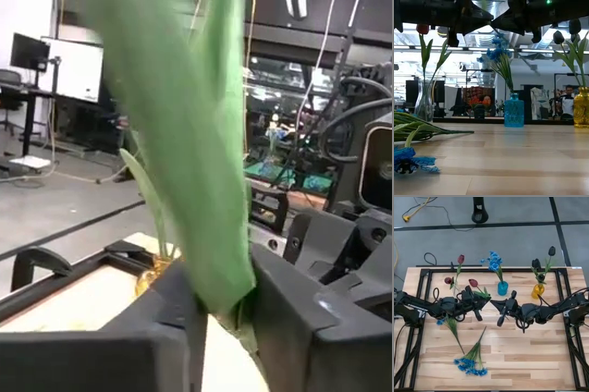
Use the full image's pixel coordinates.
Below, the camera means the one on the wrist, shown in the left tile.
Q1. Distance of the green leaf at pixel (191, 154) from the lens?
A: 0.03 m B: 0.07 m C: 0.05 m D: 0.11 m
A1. B

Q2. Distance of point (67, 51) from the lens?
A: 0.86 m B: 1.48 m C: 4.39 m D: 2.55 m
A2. C

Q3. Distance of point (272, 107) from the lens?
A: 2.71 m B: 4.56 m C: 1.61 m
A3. B

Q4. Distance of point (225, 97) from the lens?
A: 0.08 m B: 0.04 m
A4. A

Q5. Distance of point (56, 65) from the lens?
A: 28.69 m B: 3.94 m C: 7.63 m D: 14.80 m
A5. B

